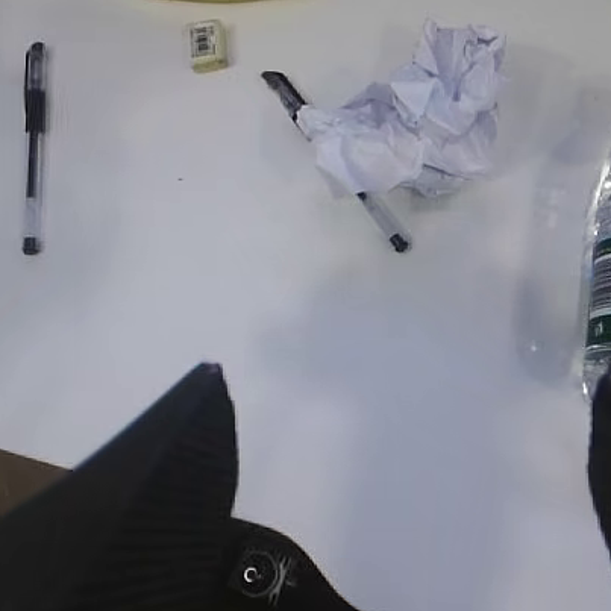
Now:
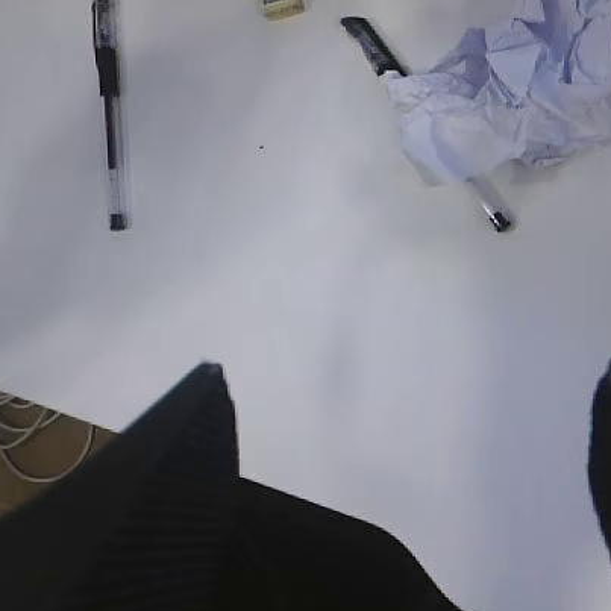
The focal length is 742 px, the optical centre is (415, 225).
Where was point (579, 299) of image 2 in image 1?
[467, 308]
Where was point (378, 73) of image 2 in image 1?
[293, 117]
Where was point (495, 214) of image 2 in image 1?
[394, 236]
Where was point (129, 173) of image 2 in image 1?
[47, 201]
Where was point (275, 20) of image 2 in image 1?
[201, 73]
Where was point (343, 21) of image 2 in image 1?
[263, 75]
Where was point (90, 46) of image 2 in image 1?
[20, 89]
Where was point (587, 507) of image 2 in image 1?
[474, 495]
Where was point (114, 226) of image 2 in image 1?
[27, 249]
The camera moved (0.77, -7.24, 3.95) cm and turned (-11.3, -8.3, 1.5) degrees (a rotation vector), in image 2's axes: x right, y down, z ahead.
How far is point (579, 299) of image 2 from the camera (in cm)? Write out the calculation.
Match in image 1: (467, 308)
Lens distortion: small
Without the rotation = (467, 308) rotated by (11.3, 8.3, -1.5) degrees = (577, 158)
Shift in y = 158 - 299 = -141 px
Pixels from centre = 158 - 225 = -67 px
Depth = (focal length * move down - pixels from centre * move ahead) / shift = (742 * (-7.24) - (-67) * 3.95) / (-141) = (-5372.08 - (-264.65)) / (-141) = -5107.43 / (-141) = 36.2 cm
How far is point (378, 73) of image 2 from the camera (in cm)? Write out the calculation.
Match in image 1: (293, 117)
Lens distortion: small
Without the rotation = (293, 117) rotated by (11.3, 8.3, -1.5) degrees = (394, -35)
Shift in y = -35 - 73 = -108 px
Pixels from centre = -35 - 225 = -260 px
Depth = (focal length * move down - pixels from centre * move ahead) / shift = (742 * (-7.24) - (-260) * 3.95) / (-108) = (-5372.08 - (-1027)) / (-108) = -4345.08 / (-108) = 40.2 cm
